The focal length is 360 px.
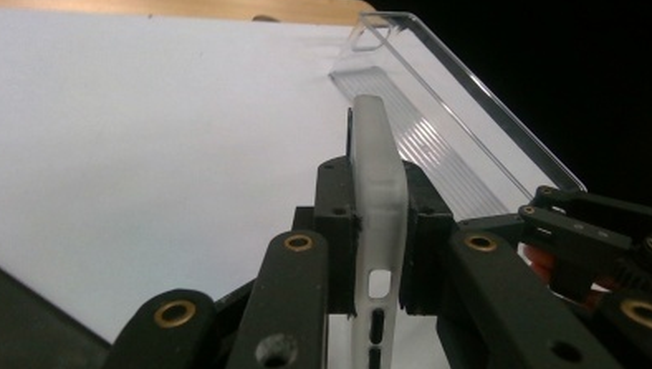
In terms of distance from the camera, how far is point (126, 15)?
0.992 feet

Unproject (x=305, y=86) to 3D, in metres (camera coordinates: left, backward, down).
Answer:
(0.020, -0.356, -0.097)

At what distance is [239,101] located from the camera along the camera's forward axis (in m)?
0.303

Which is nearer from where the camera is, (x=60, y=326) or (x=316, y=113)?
(x=60, y=326)

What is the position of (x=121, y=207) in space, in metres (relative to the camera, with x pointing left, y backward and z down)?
(0.118, -0.208, 0.013)

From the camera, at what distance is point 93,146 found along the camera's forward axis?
222 mm

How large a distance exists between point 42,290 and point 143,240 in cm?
4.9

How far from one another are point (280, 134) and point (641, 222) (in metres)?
0.239

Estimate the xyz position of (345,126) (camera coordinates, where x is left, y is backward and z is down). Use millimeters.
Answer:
(-18, -347, -56)

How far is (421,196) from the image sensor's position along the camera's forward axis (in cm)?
8.9

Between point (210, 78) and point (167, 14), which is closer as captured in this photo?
point (210, 78)

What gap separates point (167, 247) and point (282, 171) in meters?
0.103

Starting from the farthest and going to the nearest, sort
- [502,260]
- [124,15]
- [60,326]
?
[124,15] > [60,326] > [502,260]

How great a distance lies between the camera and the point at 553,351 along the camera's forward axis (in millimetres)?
49

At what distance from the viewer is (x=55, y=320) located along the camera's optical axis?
15.5cm

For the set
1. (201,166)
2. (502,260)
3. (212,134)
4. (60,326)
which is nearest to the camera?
(502,260)

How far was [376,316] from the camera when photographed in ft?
0.291

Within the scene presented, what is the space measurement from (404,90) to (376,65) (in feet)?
0.150

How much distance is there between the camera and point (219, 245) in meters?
0.220

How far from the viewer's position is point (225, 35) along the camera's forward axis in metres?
0.348

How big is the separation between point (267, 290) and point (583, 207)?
19.7cm

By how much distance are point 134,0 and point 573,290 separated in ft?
1.400

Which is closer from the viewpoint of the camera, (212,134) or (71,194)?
(71,194)
